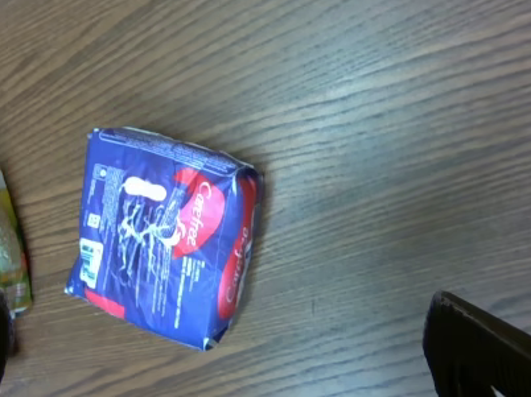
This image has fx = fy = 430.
Question: What is the projected distance from the fingertips to the purple packet at [171, 198] along the approach direction?
[1] 10.8 inches [2] 17.8 inches [3] 29.3 inches [4] 6.6 inches
Answer: [4]

Question: How far do I shift left or right to line up with the purple packet at [171, 198]?
[1] 1.2 inches to the right [2] 1.2 inches to the left
Answer: [2]

